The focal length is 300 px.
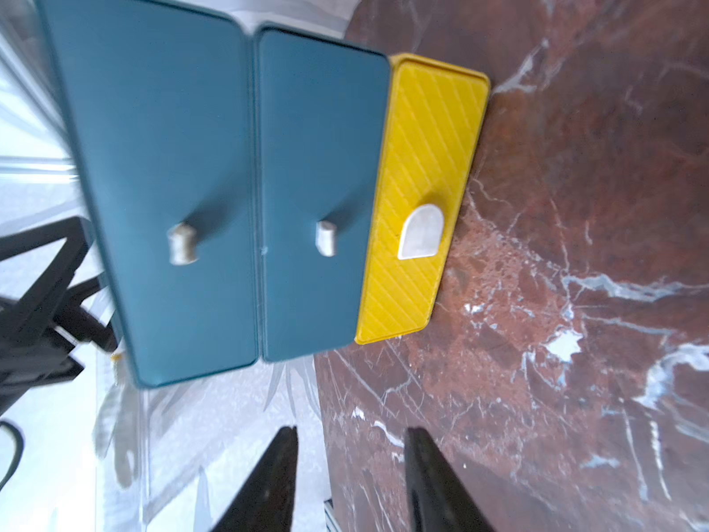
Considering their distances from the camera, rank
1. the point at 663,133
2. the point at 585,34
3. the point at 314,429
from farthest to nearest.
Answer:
the point at 314,429
the point at 585,34
the point at 663,133

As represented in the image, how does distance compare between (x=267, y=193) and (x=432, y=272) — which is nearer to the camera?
(x=267, y=193)

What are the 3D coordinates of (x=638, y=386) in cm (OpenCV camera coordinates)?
(13.2, 5.2, 14.2)

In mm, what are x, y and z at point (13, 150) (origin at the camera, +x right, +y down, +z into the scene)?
(-598, -190, 513)

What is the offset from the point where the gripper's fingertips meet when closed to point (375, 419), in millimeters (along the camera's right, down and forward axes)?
(29, 141, 307)

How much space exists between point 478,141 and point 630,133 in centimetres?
8.6

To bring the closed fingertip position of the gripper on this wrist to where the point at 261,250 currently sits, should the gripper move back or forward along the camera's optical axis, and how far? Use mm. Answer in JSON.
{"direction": "forward", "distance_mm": 86}

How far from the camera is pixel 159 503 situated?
0.565 metres

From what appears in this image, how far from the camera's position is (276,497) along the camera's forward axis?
0.226 feet

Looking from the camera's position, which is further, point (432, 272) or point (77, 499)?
point (77, 499)

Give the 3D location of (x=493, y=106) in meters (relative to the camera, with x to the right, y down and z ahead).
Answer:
(0.090, -0.097, 0.197)

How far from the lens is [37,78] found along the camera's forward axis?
38.5 centimetres

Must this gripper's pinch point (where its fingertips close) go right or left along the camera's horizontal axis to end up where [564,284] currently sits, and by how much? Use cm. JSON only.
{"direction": "right", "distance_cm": 11.7}

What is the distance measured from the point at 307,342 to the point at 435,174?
14.2cm

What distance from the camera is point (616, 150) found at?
0.141m

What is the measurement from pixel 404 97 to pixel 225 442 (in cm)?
69.6

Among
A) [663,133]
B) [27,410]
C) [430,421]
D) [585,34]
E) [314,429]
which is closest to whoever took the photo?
[663,133]

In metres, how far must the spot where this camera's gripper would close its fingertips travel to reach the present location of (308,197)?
0.122

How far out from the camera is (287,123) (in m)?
0.153

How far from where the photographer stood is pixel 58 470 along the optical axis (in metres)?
0.497

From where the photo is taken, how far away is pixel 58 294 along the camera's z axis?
0.179m

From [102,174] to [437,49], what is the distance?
0.240m

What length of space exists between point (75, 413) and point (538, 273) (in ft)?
2.384

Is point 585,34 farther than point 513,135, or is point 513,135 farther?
point 513,135

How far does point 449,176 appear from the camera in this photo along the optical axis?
205 millimetres

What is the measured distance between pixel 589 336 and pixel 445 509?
5.61 inches

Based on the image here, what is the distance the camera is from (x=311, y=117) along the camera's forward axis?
156 mm
